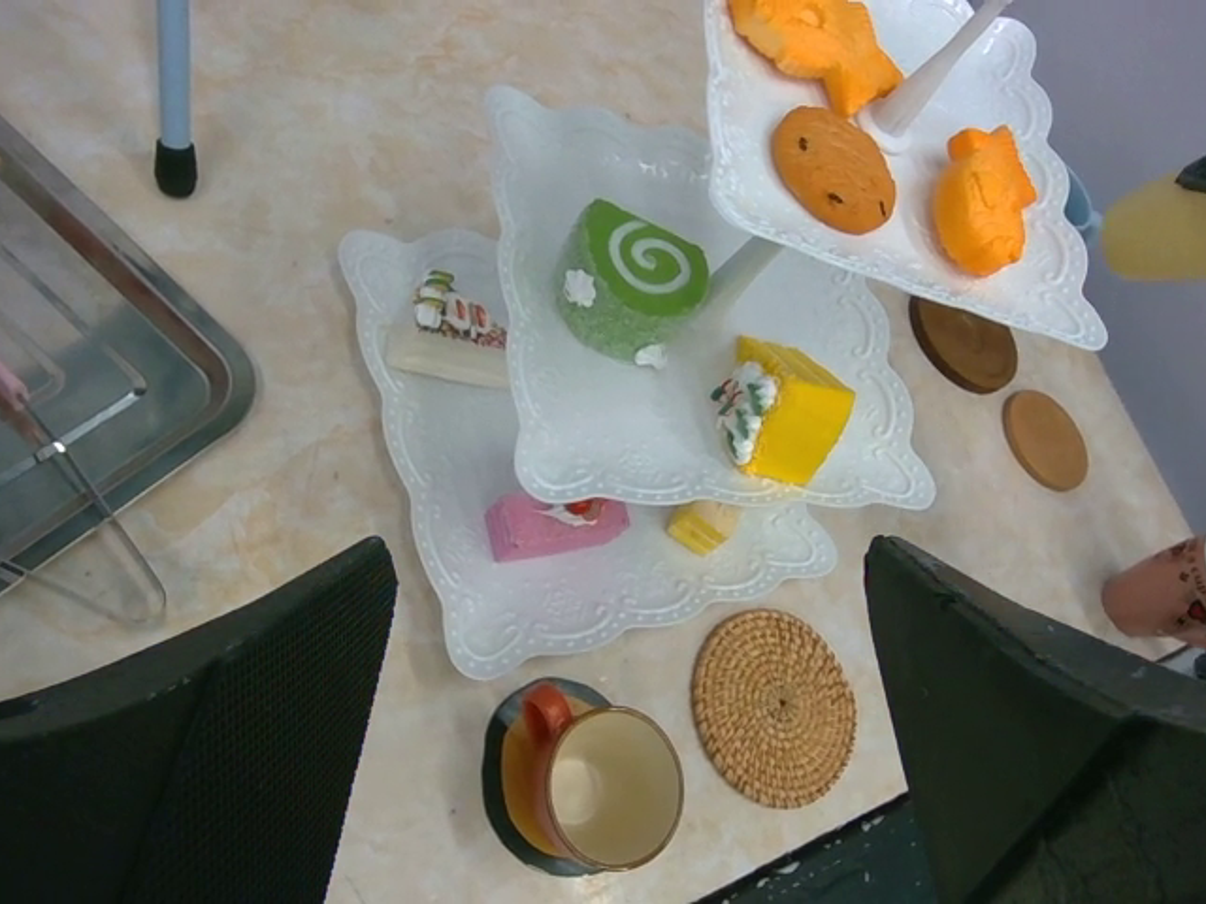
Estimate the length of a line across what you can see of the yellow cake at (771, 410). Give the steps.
Actual size ≈ 5.1 cm
Edges: (720, 386), (835, 442)
Size in pixels = √((835 - 720)² + (442 - 386)²) = 128 px
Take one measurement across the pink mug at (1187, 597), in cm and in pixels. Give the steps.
Actual size ≈ 7.5 cm
Edges: (1182, 639), (1196, 537)
Size in pixels = √((1196 - 1182)² + (639 - 537)²) = 103 px
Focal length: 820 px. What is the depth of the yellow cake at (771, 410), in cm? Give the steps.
Distance = focal length · actual size / size in pixels = 820 · 5.1 / 128 = 32.7 cm
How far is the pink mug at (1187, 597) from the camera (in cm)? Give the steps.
Distance = focal length · actual size / size in pixels = 820 · 7.5 / 103 = 59.7 cm
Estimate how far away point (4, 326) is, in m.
0.36
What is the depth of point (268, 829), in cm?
9.6
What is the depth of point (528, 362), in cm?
30.9
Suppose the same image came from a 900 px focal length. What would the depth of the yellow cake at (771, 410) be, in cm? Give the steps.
Distance = focal length · actual size / size in pixels = 900 · 5.1 / 128 = 35.9 cm
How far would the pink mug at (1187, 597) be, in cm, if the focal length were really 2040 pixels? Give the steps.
Distance = focal length · actual size / size in pixels = 2040 · 7.5 / 103 = 148.5 cm
